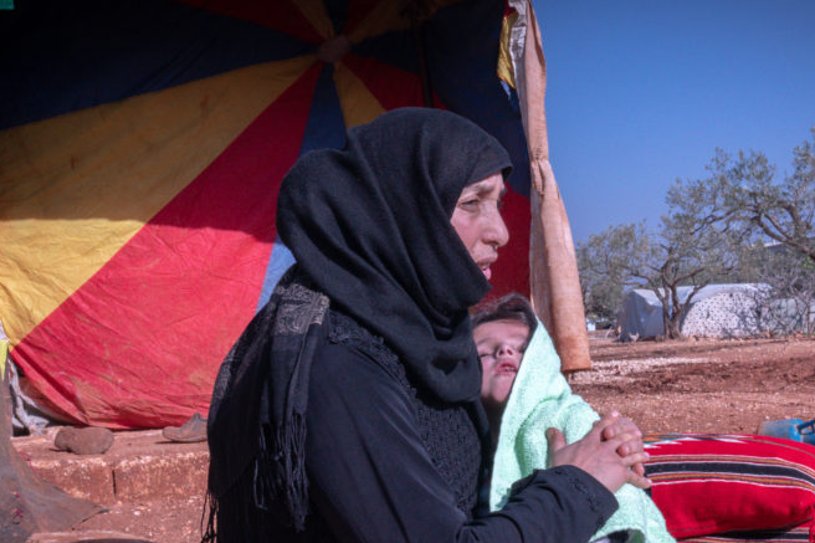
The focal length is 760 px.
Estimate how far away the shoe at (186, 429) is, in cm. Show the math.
Edges: (162, 429), (207, 429)
Actual size parallel to the image plane ≈ 32.1 cm
Apparent size = 207 − 162 = 45 px
Depth = focal length × actual size / apparent size = 760 × 32.1 / 45 = 542.1 cm
